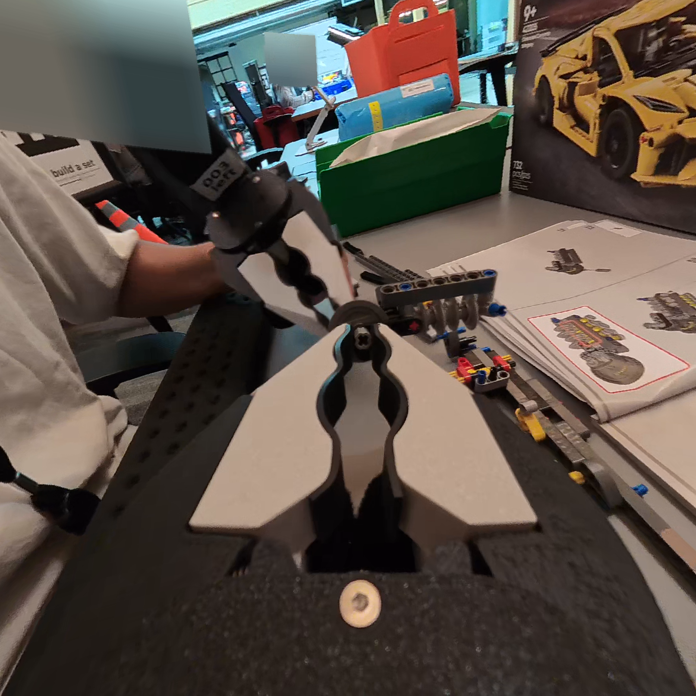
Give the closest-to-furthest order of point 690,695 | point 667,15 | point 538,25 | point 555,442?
point 690,695 → point 555,442 → point 667,15 → point 538,25

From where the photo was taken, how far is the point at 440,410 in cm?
8.8

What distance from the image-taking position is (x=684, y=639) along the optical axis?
0.410ft

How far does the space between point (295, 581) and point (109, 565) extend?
3.3 cm

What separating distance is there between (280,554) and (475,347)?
0.26 m

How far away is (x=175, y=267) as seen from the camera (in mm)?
438

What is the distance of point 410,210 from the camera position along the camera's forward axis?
55.2 centimetres

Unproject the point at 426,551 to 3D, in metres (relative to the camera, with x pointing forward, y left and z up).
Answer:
(0.071, -0.017, -0.044)

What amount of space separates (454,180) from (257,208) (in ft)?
1.23

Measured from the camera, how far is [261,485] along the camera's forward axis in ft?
0.23

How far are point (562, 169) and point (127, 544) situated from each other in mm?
556

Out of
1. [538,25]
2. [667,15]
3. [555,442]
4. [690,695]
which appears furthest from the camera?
[538,25]

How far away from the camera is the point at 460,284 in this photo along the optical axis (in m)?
0.16

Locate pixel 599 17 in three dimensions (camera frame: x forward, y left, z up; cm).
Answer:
(34.5, -25.0, 32.5)

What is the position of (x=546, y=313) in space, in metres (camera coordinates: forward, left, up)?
(0.288, -0.170, 0.029)

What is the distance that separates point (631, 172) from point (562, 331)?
0.24 meters

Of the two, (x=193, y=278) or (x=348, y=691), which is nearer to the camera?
(x=348, y=691)

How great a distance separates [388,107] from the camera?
1125mm

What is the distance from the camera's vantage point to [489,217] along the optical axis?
490 millimetres

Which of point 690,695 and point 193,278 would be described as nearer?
point 690,695

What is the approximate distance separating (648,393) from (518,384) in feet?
0.24

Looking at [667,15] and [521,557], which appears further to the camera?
[667,15]

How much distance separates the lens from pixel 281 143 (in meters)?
2.95
